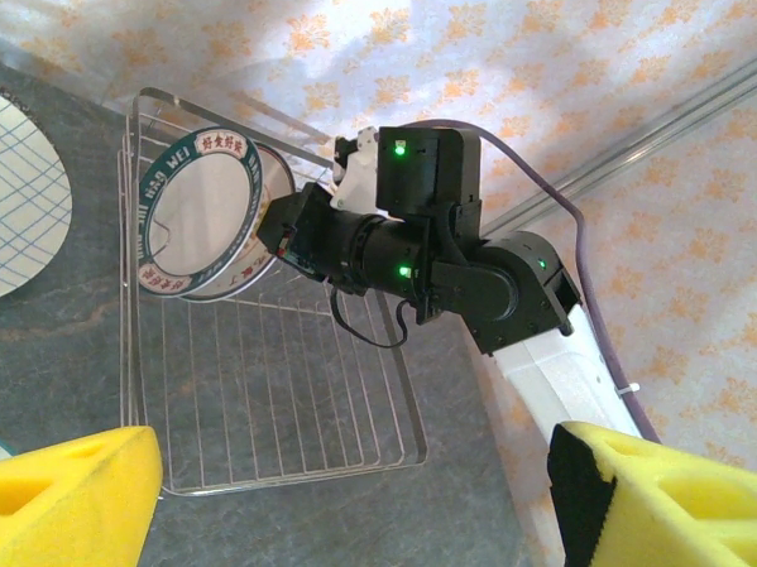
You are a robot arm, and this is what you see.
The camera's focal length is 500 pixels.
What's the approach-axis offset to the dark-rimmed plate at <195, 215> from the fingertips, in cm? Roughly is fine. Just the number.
38
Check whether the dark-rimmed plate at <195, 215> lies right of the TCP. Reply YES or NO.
NO
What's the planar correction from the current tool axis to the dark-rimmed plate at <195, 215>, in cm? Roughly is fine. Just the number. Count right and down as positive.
-15, 9
